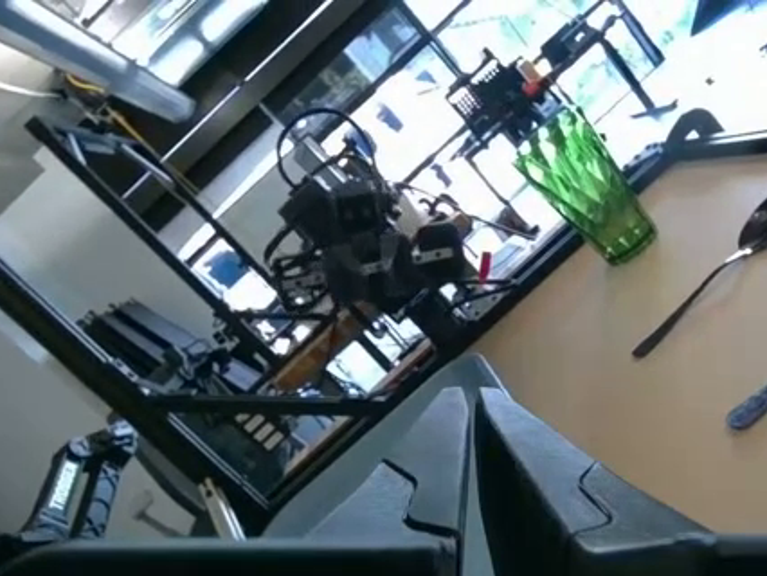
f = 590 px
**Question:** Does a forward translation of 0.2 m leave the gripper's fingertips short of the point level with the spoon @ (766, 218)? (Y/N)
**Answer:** Y.

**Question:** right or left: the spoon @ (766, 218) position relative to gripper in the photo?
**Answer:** Right.

